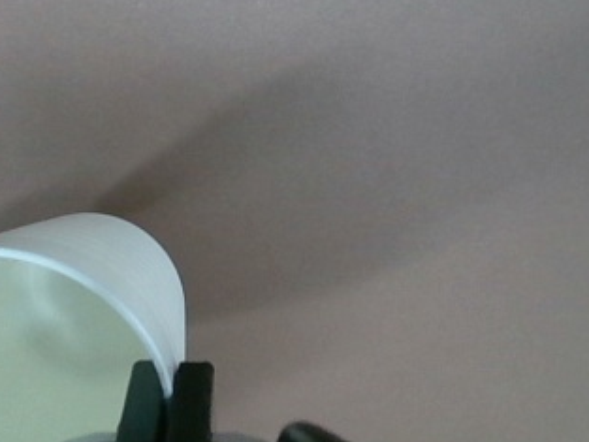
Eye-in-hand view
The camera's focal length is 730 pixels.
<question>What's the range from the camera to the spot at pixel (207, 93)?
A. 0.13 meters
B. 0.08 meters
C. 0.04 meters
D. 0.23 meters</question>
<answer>D. 0.23 meters</answer>
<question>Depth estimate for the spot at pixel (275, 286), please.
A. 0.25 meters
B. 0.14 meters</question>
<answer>A. 0.25 meters</answer>
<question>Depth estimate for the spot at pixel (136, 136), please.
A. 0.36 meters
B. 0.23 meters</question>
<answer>B. 0.23 meters</answer>
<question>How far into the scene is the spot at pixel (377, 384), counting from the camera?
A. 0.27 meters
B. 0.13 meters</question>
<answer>A. 0.27 meters</answer>
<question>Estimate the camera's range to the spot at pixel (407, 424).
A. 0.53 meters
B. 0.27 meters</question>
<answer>B. 0.27 meters</answer>
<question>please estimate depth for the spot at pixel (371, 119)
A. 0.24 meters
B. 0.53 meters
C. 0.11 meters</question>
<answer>A. 0.24 meters</answer>
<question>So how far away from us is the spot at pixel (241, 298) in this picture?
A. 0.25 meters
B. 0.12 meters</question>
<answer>A. 0.25 meters</answer>
